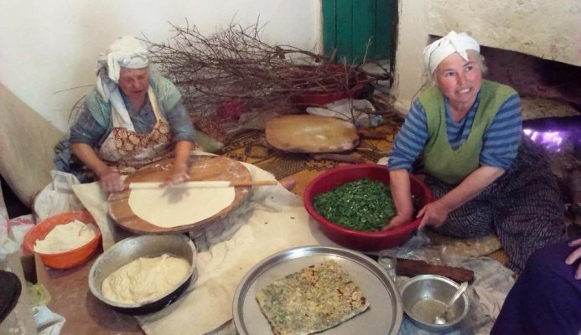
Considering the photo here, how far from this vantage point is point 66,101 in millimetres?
3088

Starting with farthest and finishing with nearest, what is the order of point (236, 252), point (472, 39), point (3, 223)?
1. point (236, 252)
2. point (472, 39)
3. point (3, 223)

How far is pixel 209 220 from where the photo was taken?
2104mm

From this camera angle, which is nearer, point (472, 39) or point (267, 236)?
point (472, 39)

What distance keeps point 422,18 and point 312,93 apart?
96cm

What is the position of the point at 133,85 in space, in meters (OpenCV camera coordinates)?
(-0.76, -0.40, 2.24)

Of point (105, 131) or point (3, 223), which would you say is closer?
point (3, 223)

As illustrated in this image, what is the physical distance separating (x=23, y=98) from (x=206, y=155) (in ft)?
4.40

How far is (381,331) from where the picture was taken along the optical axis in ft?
5.41

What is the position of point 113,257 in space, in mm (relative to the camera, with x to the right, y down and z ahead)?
(-775, 395, 2020)

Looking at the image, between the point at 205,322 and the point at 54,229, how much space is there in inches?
36.8

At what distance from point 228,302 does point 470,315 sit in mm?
983

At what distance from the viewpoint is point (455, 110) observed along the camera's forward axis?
198cm

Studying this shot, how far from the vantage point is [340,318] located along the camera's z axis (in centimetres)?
168

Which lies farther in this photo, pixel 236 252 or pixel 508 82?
pixel 508 82

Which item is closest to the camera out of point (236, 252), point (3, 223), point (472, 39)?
point (3, 223)

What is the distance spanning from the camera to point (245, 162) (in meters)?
2.81

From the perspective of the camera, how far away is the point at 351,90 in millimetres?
3467

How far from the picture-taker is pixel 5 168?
97.9 inches

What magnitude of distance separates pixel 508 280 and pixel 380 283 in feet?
1.92

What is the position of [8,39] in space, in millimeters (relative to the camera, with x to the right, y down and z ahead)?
(-1683, -764, 2754)

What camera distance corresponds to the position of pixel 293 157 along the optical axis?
3.12 m

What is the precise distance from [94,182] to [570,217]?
2432mm
